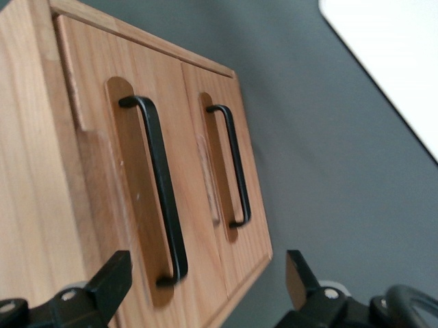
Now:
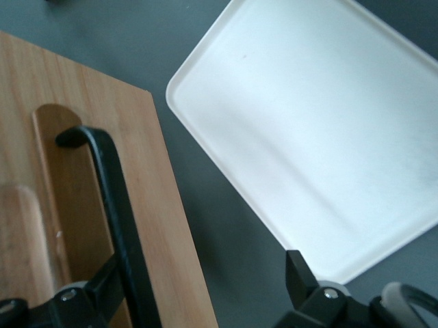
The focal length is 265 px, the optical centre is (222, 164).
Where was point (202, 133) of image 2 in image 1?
[365, 46]
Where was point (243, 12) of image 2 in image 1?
out of view
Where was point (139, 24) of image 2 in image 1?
out of view
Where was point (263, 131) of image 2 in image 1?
out of view
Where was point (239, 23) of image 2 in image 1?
out of view
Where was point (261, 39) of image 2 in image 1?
out of view
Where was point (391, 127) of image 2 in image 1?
out of view
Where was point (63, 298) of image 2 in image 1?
on the gripper
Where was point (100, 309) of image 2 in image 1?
on the gripper
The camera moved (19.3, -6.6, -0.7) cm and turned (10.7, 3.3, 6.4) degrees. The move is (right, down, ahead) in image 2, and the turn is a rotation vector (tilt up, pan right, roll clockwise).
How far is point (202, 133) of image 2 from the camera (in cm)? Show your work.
In image 1: (365, 46)
Lens distortion: small
Without the rotation = (365, 46) rotated by (-10.7, -3.3, -6.4) degrees = (327, 91)
Disparity in x = 327 - 202 = 125 px
Pixels from centre = 327 - 222 = 105 px
Depth = (focal length * move right - pixels from centre * move ahead) / disparity = (265 * 19.3 - 105 * (-0.7)) / 125 = (5114.5 - (-73.5)) / 125 = 5188 / 125 = 41.5 cm
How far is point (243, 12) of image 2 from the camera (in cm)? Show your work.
In image 1: out of view, so can't triangulate
Depth by eye ≈ 37.6 cm
